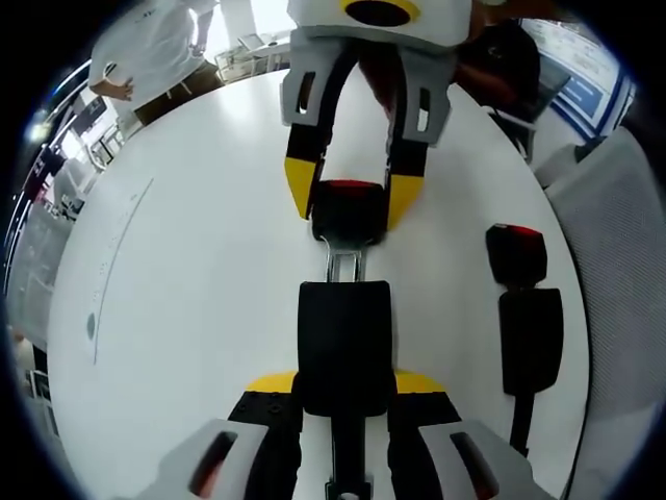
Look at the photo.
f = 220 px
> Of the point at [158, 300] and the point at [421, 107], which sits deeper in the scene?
point at [158, 300]
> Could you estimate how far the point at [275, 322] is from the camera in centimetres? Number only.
14
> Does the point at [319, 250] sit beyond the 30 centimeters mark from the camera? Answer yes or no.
No.
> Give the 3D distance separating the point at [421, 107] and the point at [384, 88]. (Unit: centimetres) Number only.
4
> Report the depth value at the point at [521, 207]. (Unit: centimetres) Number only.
17
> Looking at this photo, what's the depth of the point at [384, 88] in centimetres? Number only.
12
